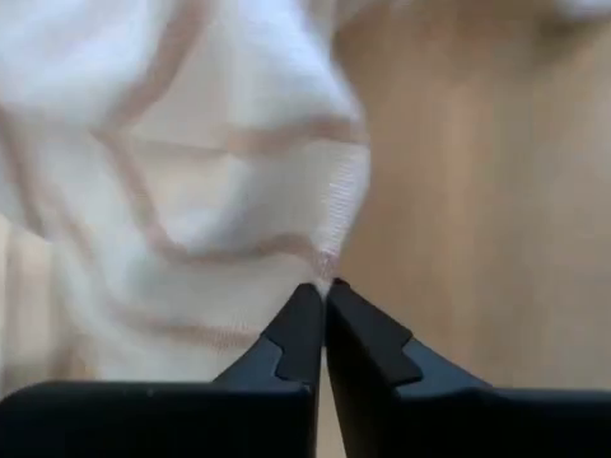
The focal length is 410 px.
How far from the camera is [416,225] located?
6.13 inches

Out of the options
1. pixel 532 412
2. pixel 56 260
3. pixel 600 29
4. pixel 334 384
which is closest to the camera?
pixel 532 412

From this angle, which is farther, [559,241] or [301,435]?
[559,241]

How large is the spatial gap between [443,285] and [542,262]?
0.032 metres

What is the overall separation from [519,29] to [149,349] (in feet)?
0.652

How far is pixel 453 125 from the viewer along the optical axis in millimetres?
153

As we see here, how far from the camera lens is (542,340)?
0.139m

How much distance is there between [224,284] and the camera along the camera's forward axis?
16.5 centimetres

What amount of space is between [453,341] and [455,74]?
3.78 inches

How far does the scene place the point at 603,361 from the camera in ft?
0.436

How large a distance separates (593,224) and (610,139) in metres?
0.027

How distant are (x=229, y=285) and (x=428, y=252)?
0.253 feet

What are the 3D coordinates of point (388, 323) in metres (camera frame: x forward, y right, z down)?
(0.080, 0.016, 0.018)

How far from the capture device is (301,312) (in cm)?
8.5

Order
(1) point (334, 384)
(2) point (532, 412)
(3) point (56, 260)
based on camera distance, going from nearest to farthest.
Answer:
1. (2) point (532, 412)
2. (1) point (334, 384)
3. (3) point (56, 260)

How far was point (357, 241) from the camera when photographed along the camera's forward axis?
0.538ft

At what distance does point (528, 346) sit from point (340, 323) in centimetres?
9.0

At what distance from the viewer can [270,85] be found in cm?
15.0

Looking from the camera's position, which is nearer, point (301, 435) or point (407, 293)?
point (301, 435)

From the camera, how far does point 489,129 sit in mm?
149

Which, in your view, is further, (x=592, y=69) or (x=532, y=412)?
(x=592, y=69)

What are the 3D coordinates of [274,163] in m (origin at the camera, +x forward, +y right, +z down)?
(0.153, -0.012, -0.024)

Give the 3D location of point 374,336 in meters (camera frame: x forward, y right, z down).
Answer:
(0.074, 0.012, 0.019)
